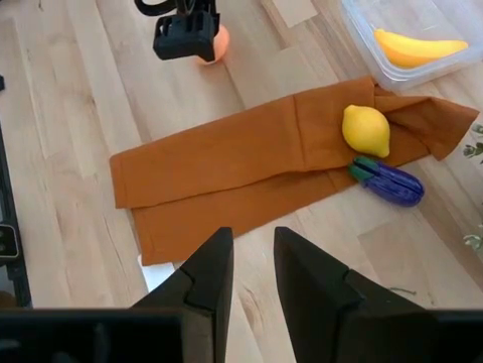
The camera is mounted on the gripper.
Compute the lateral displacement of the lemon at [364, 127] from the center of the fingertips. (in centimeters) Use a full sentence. The lateral offset of the lemon at [364, 127] from the gripper fingertips is 13 centimetres right.
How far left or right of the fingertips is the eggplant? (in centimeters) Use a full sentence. For the fingers to line up with the eggplant, the hand should shift 15 centimetres right.
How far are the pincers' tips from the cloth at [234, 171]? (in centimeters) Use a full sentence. The distance from the fingertips to the cloth at [234, 171] is 27 centimetres.
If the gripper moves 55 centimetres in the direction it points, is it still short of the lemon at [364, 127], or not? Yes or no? no
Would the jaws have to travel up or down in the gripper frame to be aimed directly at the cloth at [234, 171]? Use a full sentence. In gripper coordinates, the vertical direction toward the cloth at [234, 171] is down.
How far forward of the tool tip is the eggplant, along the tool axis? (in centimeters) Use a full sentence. Only counting the approach direction, the eggplant is forward of the fingertip plane by 21 centimetres.
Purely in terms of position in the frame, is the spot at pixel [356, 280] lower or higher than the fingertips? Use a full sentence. The spot at pixel [356, 280] is lower in the frame.
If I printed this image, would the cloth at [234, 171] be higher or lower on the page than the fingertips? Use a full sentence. The cloth at [234, 171] is higher in the image.
